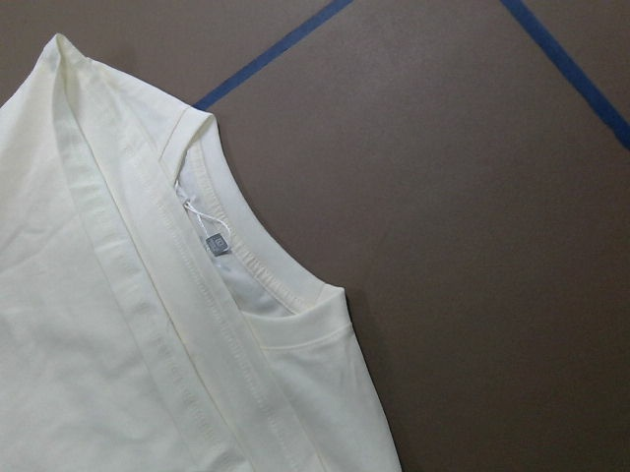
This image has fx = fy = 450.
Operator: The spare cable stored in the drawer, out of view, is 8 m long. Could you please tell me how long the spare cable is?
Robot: 8 m
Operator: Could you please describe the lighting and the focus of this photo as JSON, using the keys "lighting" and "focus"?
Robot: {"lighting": "dim", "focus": "slightly soft"}
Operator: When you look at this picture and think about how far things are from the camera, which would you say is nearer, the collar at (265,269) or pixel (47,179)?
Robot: the collar at (265,269)
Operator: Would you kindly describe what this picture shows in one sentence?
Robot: A white or cream garment with a small grey tag on a string at its neckline lies partly folded on a brown surface marked with blue lines.
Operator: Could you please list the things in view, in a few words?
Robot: White garment, small grey tag, brown surface, blue lines
